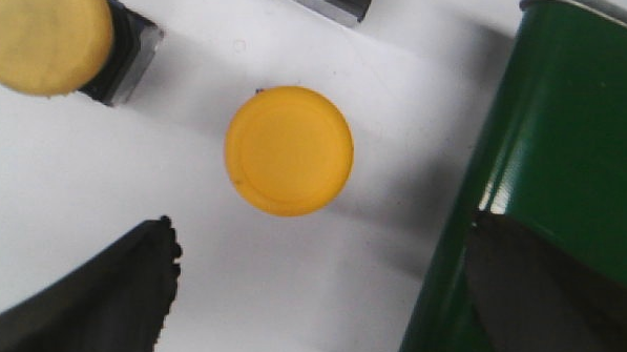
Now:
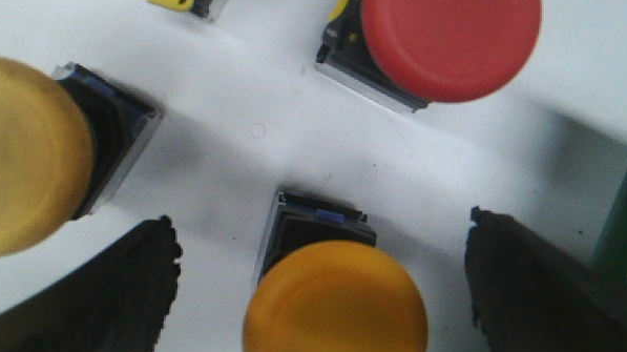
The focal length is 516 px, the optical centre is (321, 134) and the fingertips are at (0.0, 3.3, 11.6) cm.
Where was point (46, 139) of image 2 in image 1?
[82, 8]
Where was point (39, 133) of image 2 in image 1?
[77, 5]
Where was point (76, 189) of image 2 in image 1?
[103, 46]
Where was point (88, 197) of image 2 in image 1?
[110, 82]
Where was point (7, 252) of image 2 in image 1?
[60, 89]
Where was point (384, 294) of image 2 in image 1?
[320, 118]
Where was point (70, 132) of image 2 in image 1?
[97, 4]
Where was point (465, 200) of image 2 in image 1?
[409, 99]
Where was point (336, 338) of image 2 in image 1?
[288, 148]
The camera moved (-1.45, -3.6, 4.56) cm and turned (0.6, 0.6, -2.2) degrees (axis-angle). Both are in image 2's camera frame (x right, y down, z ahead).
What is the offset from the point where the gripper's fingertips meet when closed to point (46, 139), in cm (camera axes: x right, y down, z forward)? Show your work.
Same point in image 1: (82, 8)
Lens distortion: small
Without the rotation = (82, 8) rotated by (-0.6, -0.6, 2.2) degrees = (81, 4)
Parallax in y = 4 - 139 = -135 px
Pixels from centre = 4 - 134 = -130 px
Depth = (focal length * move down - pixels from centre * move ahead) / parallax = (516 * (-3.6) - (-130) * 4.56) / (-135) = (-1857.6 - (-592.8)) / (-135) = -1264.8 / (-135) = 9.4 cm
Right of the camera = (x - centre x) * depth / focal length = (46 - 321) * 9.4 / 516 = -5.0 cm
Down from the camera = (y - centre y) * depth / focal length = (139 - 134) * 9.4 / 516 = 0.1 cm
Offset = (right, down, depth) - fingertips = (-5.0, 0.1, 9.4) - (0.0, 3.3, 11.6) = (-5.0, -3.2, -2.2) cm
Is that point where the fingertips would close? no
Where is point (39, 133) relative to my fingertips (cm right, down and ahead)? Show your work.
Same point in image 1: (77, 5)
Lens distortion: small
Without the rotation = (77, 5) rotated by (-0.6, -0.6, 2.2) degrees = (76, 1)
Parallax in y = 1 - 133 = -132 px
Pixels from centre = 1 - 134 = -133 px
Depth = (focal length * move down - pixels from centre * move ahead) / parallax = (516 * (-3.6) - (-133) * 4.56) / (-132) = (-1857.6 - (-606.48)) / (-132) = -1251.12 / (-132) = 9.5 cm
Right of the camera = (x - centre x) * depth / focal length = (39 - 321) * 9.5 / 516 = -5.2 cm
Down from the camera = (y - centre y) * depth / focal length = (133 - 134) * 9.5 / 516 = 0.0 cm
Offset = (right, down, depth) - fingertips = (-5.2, 0.0, 9.5) - (0.0, 3.3, 11.6) = (-5.2, -3.3, -2.1) cm
Is that point where the fingertips would close? no
